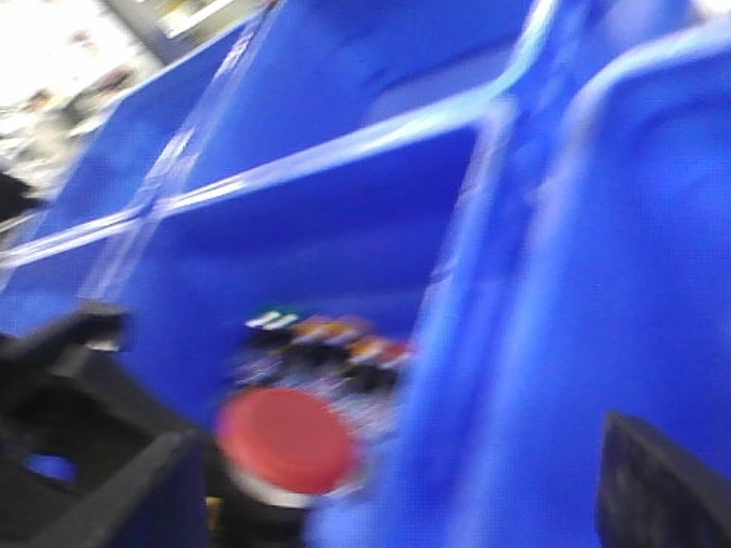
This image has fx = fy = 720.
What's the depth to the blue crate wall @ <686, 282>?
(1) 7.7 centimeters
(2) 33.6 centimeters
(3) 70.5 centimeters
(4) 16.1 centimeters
(2)
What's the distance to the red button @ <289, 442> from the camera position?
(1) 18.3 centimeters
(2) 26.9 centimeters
(1)
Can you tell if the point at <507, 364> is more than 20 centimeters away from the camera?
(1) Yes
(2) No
(1)
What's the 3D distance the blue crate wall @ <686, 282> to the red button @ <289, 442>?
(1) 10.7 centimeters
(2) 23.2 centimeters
(2)
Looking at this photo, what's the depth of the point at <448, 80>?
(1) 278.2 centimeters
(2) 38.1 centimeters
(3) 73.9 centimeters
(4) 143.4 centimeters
(3)
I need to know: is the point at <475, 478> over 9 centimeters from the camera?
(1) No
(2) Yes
(2)
